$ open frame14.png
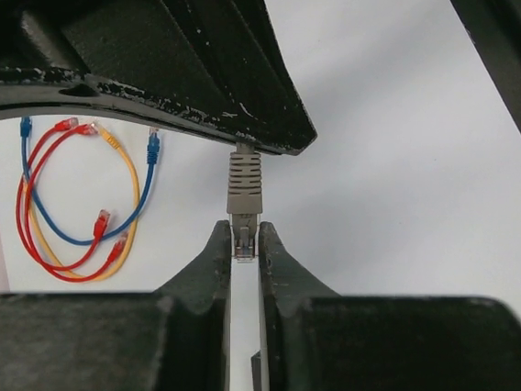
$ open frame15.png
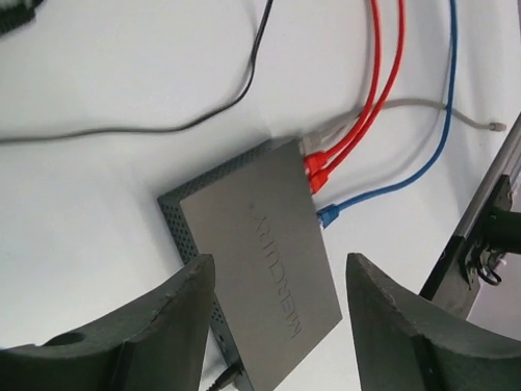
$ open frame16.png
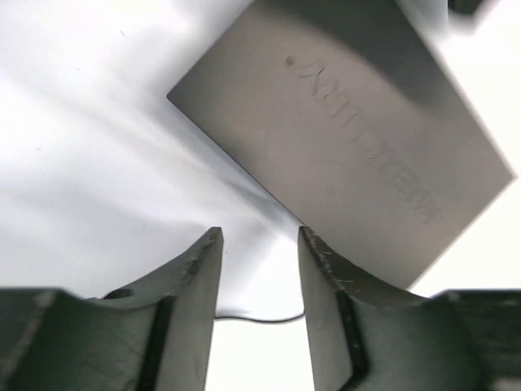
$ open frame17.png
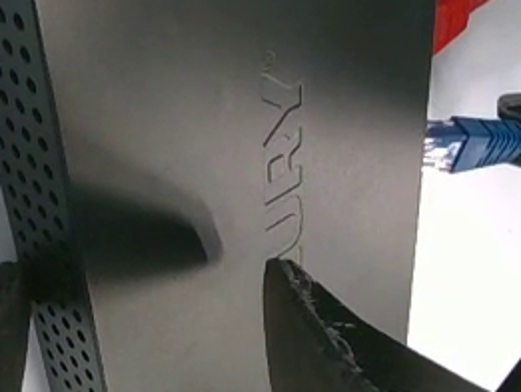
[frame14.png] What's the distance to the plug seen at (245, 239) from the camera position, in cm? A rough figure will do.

12

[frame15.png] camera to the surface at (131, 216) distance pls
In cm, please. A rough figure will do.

23

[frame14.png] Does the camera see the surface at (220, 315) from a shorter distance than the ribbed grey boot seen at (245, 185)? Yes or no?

yes

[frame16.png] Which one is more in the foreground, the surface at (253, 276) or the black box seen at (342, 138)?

black box seen at (342, 138)

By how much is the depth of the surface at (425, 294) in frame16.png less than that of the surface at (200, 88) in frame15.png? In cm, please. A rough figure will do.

4

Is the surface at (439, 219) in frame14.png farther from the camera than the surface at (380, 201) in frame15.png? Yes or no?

no

